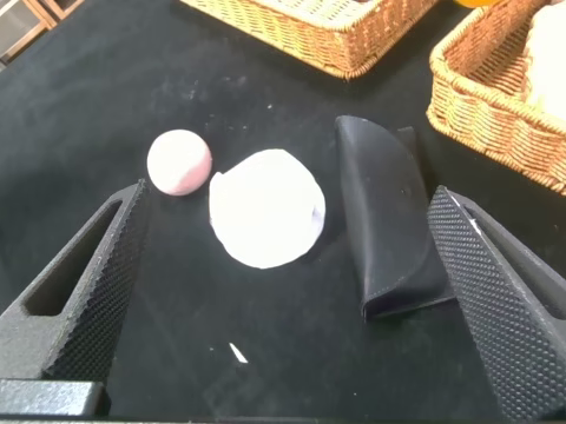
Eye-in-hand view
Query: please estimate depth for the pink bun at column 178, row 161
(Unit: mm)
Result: roughly 384mm
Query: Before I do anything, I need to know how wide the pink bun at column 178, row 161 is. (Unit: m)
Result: roughly 0.067m
